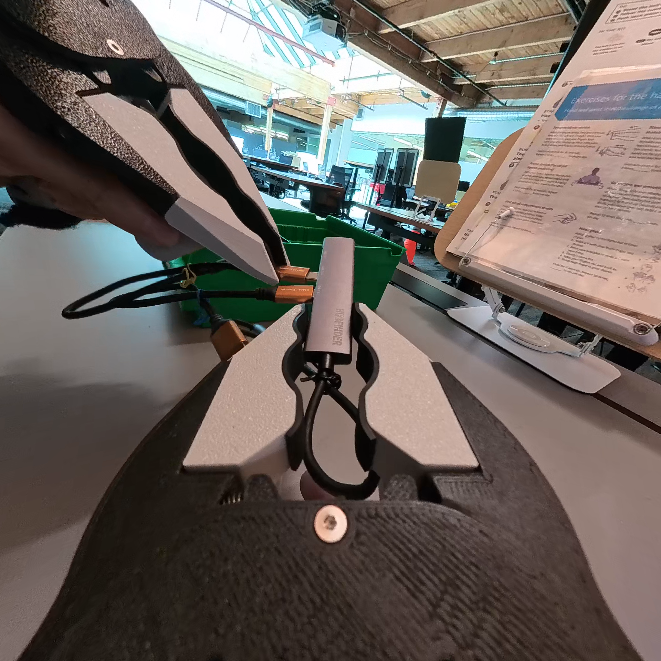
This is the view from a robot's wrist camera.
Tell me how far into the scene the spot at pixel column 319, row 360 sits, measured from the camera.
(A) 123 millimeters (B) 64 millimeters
(A)
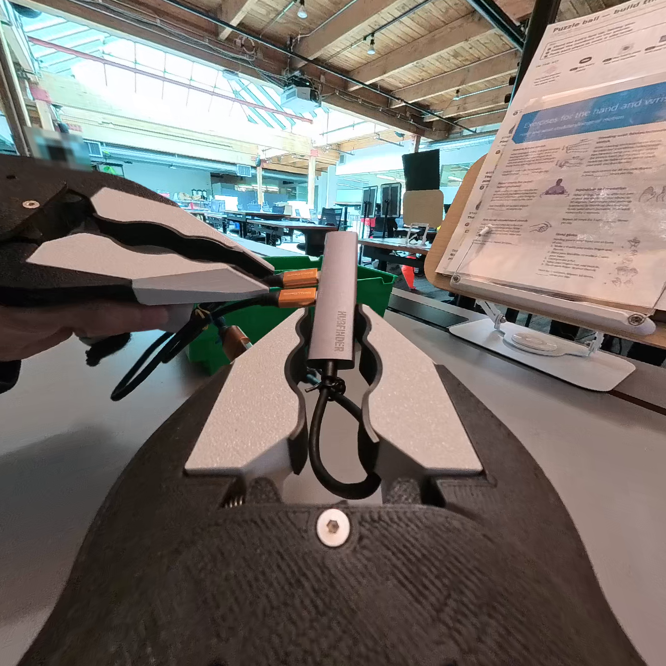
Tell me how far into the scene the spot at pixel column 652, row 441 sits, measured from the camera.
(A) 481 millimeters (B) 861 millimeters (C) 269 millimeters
(C)
